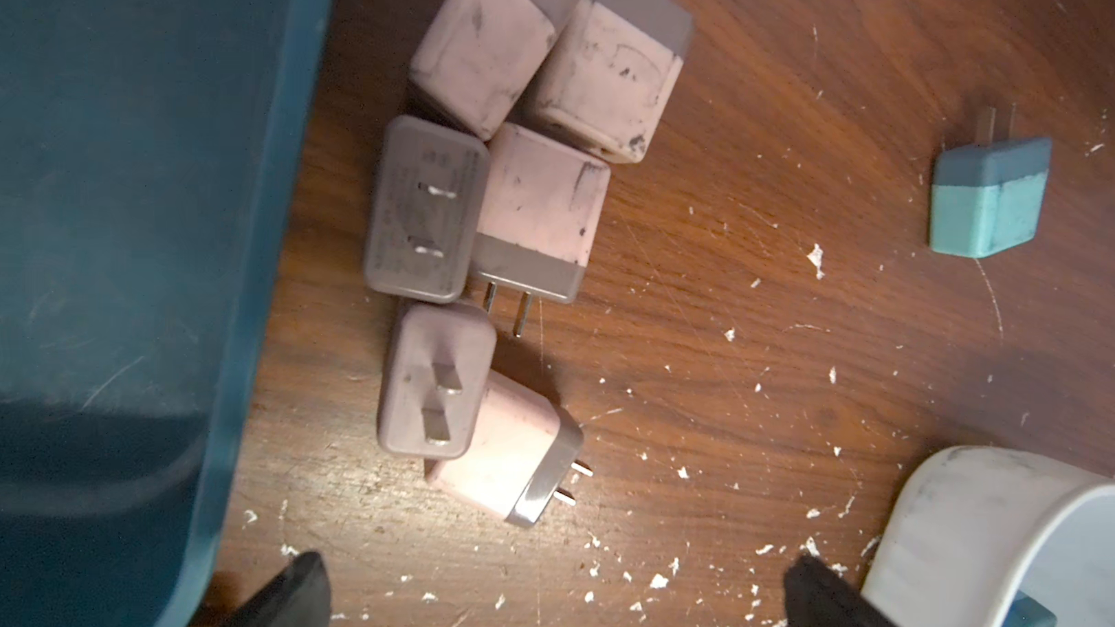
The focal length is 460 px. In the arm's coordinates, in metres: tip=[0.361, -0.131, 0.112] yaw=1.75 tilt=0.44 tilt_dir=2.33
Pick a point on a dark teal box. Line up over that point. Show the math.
Dark teal box: pixel (69, 138)
Going straight down, the gripper lands at: (479, 404)
Offset right in the image ~ -0.102 m
Offset up in the image ~ 0.078 m
Image right, in the arm's axes = (cos(yaw), sin(yaw)) = (cos(1.75), sin(1.75)) = (-0.178, 0.984)
Image up, in the arm's axes = (-sin(yaw), cos(yaw)) = (-0.984, -0.178)
Move = offset right * image right + offset up * image up = -0.102 * (-0.178, 0.984) + 0.078 * (-0.984, -0.178) = (-0.059, -0.114) m
Goal = tip + move = (0.361, -0.131) + (-0.059, -0.114) = (0.302, -0.245) m
Length of the move = sqrt((-0.059)**2 + (-0.114)**2) = 0.128 m
Lined up already (within 0.02 m)? 0.128 >= 0.02, so no
